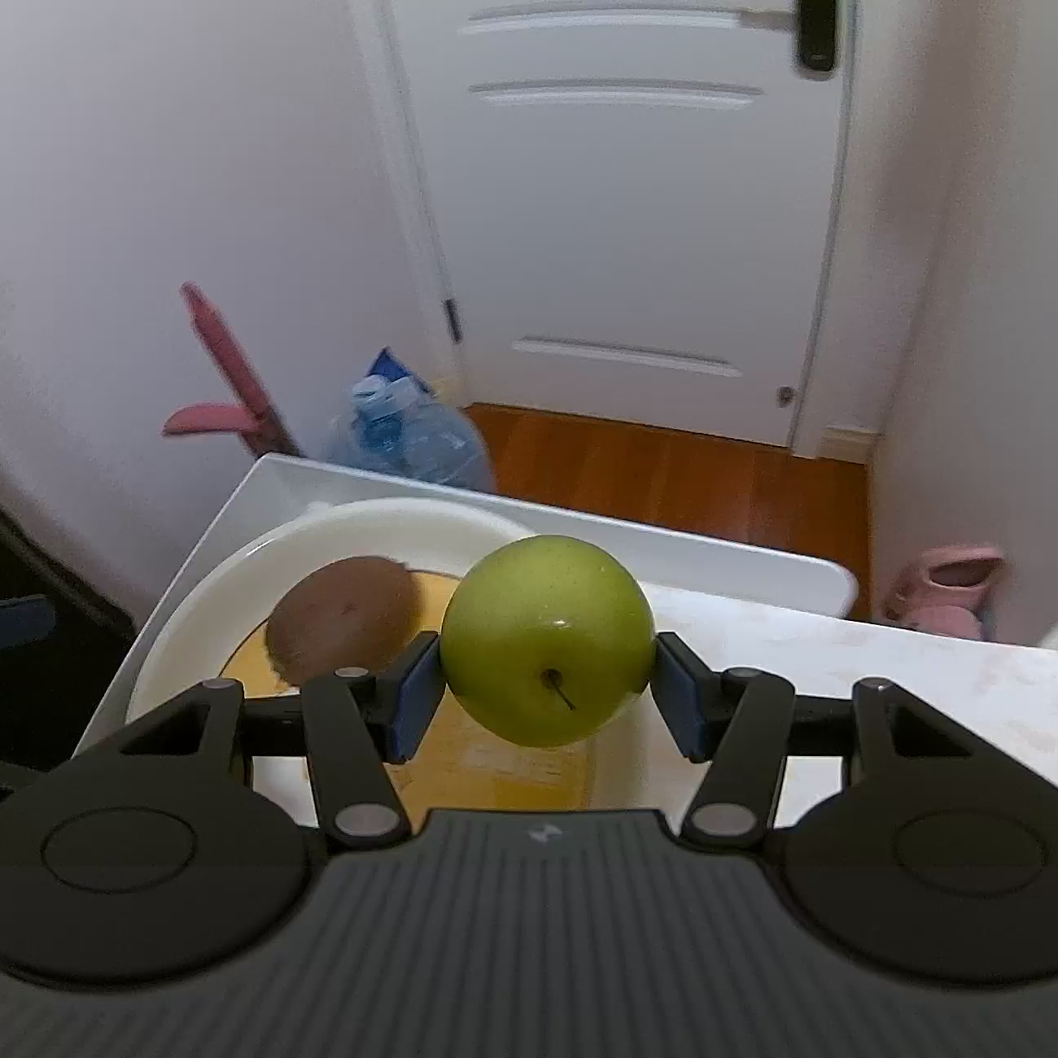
**Question:** the green apple at pixel 545,633, width
Report lengths in inches.
**Answer:** 1.8 in.

**Question:** So how far away from us is the green apple at pixel 545,633 in this picture in inches?
**Answer:** 4.5 in.

